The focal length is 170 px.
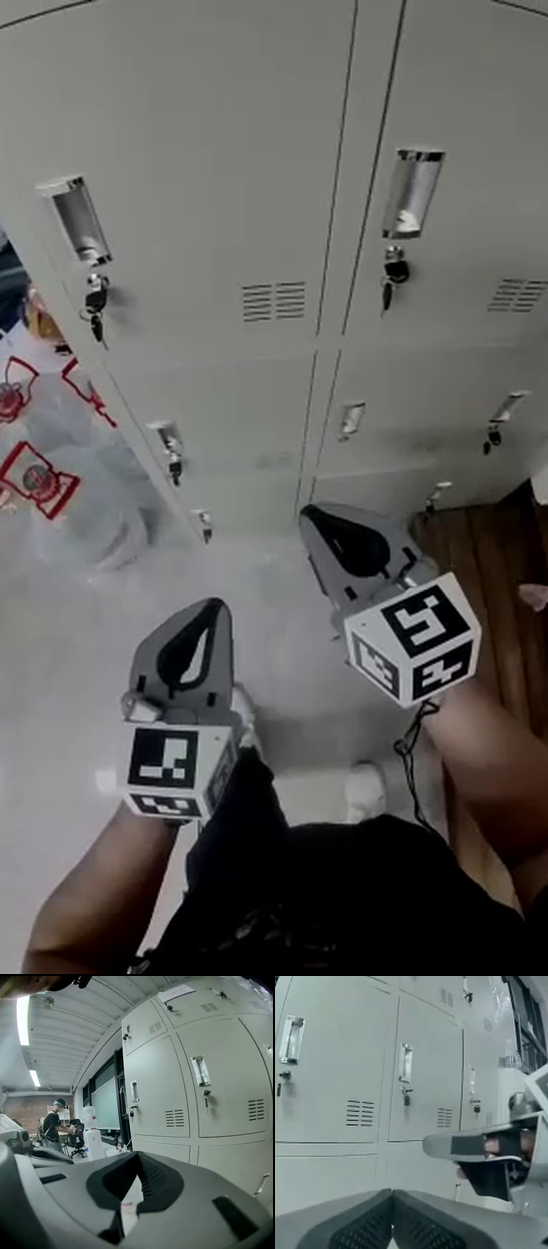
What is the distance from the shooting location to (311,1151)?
1.073 ft

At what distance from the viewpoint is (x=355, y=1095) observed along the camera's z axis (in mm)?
382

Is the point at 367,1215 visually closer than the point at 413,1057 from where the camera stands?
Yes

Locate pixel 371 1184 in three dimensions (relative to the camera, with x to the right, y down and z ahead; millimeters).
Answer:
(-102, 189, 417)

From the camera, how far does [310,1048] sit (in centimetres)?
31.3

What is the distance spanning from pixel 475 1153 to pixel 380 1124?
29.9 cm

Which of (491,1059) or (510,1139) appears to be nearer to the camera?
(510,1139)

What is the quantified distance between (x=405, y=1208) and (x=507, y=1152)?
0.387 feet

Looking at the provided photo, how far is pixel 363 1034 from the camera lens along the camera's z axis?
0.384m

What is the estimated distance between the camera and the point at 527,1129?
15.1 centimetres

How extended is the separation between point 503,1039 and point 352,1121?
3.328 ft

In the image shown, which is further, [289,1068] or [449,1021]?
[449,1021]

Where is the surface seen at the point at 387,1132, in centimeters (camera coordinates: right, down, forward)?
(-6.1, 5.3, 43.9)

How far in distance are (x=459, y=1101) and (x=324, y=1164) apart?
48.4 cm

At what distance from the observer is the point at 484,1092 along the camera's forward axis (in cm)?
71.5

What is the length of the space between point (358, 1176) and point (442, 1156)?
0.974 feet

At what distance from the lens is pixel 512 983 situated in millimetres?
3151

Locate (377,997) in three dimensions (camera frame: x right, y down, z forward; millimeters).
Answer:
(-85, -314, 402)

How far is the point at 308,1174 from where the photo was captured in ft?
1.062

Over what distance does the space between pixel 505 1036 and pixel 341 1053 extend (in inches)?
41.64

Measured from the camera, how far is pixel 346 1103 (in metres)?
0.370

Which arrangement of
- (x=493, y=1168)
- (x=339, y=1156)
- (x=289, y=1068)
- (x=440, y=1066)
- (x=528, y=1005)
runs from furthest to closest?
(x=528, y=1005) → (x=440, y=1066) → (x=339, y=1156) → (x=289, y=1068) → (x=493, y=1168)

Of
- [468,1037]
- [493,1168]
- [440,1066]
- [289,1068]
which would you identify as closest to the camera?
[493,1168]
